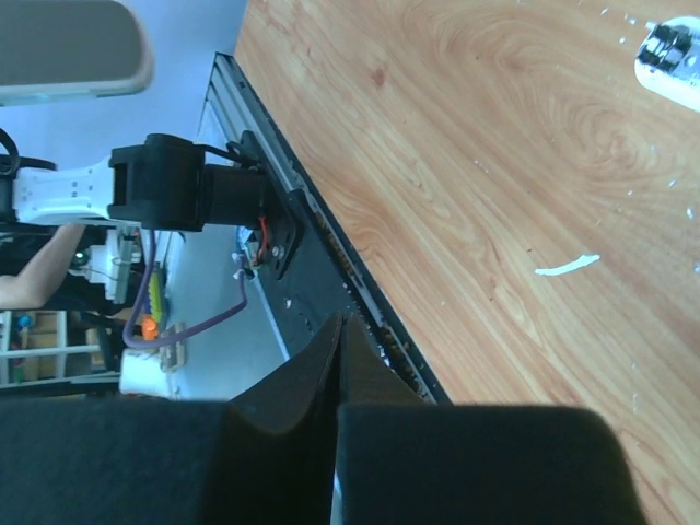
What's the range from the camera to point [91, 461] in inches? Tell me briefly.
The camera is 1.2 in from point [91, 461].
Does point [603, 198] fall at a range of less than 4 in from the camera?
no
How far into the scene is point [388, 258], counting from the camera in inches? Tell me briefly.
The depth is 13.3 in.
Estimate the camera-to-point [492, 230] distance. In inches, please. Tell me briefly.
I'd say 10.2 in.
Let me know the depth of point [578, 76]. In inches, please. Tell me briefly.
Approximately 8.5 in.
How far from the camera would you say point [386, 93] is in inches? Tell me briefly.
Roughly 13.6 in from the viewpoint.
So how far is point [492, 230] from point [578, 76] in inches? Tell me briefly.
About 3.4 in apart.
